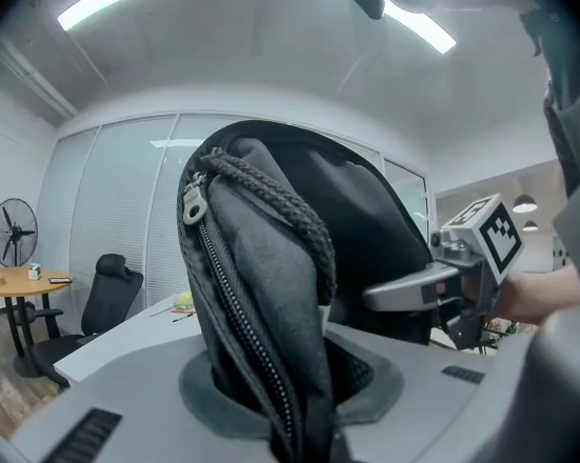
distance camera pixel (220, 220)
8.4 centimeters
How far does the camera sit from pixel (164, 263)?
106.0 centimeters
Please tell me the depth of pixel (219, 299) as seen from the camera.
6.9 centimeters
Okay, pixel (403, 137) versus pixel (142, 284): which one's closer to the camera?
pixel (142, 284)
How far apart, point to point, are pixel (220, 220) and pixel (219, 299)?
4.3 centimeters
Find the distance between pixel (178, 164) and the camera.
116.8 centimeters
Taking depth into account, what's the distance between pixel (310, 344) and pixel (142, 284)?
157.9 centimeters
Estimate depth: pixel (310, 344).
6.1 centimeters
